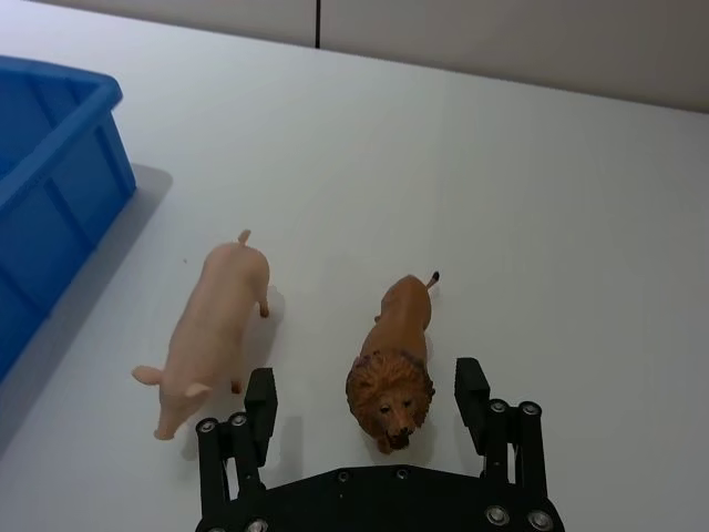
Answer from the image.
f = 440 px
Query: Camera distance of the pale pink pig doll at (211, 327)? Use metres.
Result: Its depth is about 0.182 m.
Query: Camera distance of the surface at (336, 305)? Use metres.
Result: Its depth is about 0.245 m.
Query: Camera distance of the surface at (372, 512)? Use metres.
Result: Its depth is about 0.102 m.
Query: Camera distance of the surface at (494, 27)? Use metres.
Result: Its depth is about 0.400 m.
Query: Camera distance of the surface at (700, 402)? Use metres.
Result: Its depth is about 0.224 m.
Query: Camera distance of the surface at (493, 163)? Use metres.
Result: Its depth is about 0.336 m.
